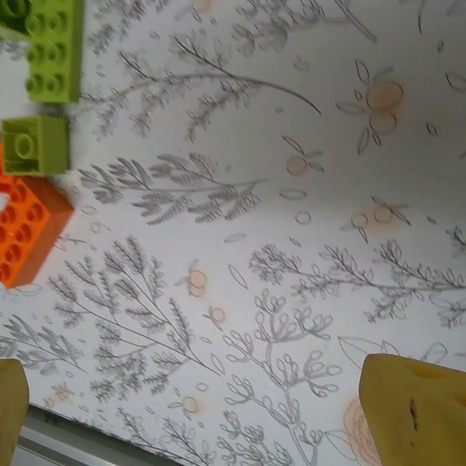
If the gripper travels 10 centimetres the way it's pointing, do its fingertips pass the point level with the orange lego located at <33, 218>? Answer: no
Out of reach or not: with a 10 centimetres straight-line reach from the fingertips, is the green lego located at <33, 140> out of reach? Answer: yes
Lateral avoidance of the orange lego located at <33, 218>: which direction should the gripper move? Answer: right
